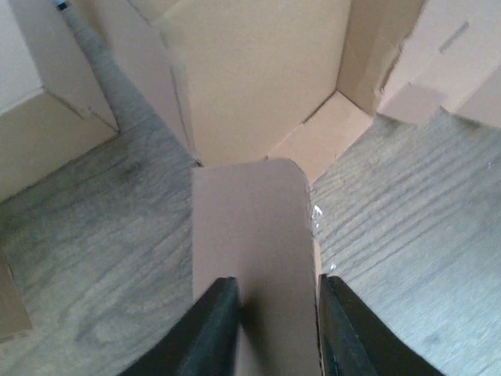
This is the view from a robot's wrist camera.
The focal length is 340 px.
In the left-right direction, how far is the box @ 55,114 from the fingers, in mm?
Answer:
Roughly 221 millimetres to the left for the box @ 55,114.
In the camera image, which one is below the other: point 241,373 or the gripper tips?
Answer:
In the camera image, point 241,373 is below the gripper tips.
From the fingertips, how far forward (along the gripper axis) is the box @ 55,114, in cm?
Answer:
About 25.2 centimetres.
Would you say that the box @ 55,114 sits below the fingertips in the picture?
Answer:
No.
